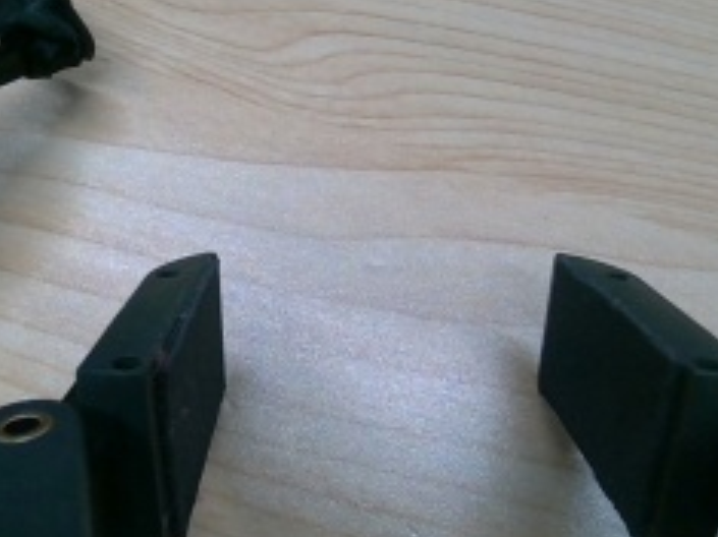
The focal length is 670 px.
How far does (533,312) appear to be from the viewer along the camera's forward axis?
118 mm

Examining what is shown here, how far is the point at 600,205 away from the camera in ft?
0.429

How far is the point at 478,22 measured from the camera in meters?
0.156

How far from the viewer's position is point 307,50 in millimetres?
149

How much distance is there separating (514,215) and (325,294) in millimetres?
40

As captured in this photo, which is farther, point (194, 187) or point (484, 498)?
point (194, 187)

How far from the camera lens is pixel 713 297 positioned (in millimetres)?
122

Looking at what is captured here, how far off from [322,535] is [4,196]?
87 mm

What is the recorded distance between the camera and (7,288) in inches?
4.54

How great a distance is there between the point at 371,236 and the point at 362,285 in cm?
1.1

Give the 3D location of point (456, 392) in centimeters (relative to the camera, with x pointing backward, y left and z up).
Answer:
(-11.0, -1.6, -2.0)

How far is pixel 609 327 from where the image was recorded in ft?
0.262

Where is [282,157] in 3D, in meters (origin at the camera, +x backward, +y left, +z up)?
(-0.133, 0.015, 0.022)

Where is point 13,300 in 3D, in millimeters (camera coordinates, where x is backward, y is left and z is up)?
(-114, 61, -6)

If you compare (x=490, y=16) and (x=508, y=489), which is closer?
(x=508, y=489)

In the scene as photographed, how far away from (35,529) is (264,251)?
0.076 meters

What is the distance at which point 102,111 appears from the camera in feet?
0.451

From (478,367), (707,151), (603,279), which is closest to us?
(603,279)

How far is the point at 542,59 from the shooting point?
5.92 inches

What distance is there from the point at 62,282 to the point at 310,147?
2.13 inches

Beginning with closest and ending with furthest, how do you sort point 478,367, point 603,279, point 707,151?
point 603,279 → point 478,367 → point 707,151

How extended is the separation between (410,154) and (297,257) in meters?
0.033

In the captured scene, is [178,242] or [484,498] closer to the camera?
[484,498]
